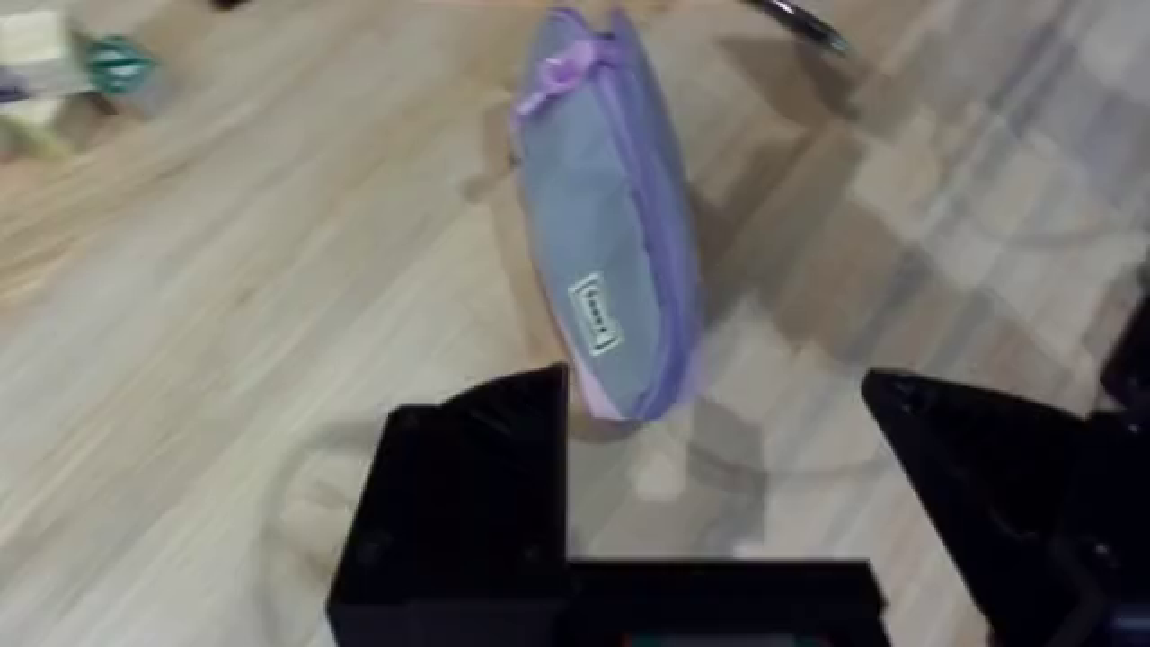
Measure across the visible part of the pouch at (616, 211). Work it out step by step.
Physical size: about 9.1 cm
Edges: (526, 228), (687, 199)
Size in the image = sqrt((687 - 526)^2 + (228 - 199)^2) = 164 px
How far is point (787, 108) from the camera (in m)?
0.45
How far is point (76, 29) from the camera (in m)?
0.34
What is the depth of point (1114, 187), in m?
0.47
